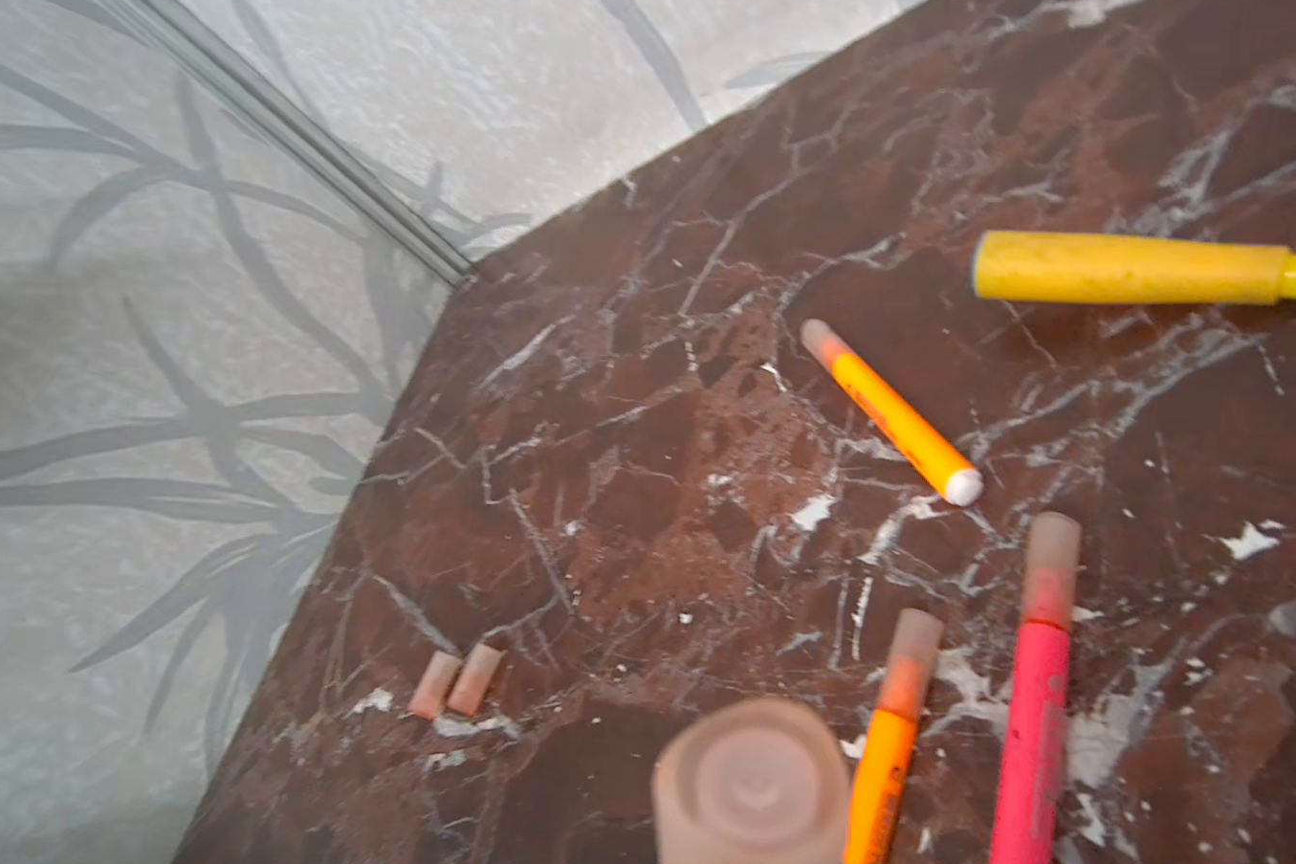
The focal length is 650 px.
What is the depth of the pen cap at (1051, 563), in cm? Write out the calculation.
Actual span ~ 3.5 cm
Edges: (1045, 622), (1057, 513)
Span in pixels = sqrt((1057 - 1045)**2 + (622 - 513)**2) = 110 px
Depth = focal length * actual span / span in pixels = 650 * 3.5 / 110 = 20.7 cm
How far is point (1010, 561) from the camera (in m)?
0.23
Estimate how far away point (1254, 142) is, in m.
0.25
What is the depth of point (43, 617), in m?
0.52
